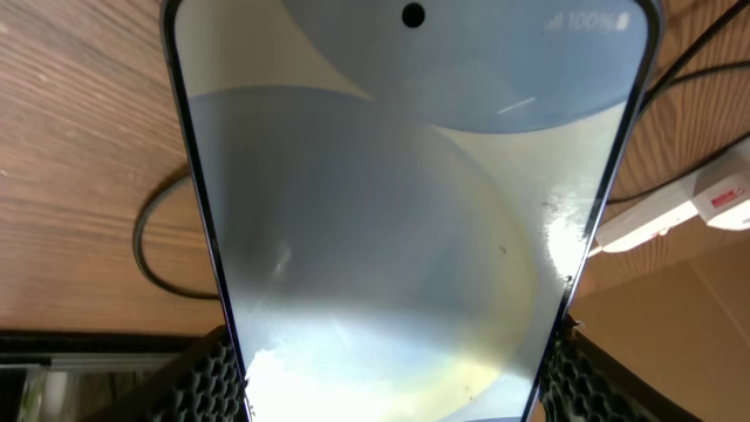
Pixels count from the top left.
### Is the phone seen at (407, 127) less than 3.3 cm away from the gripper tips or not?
No

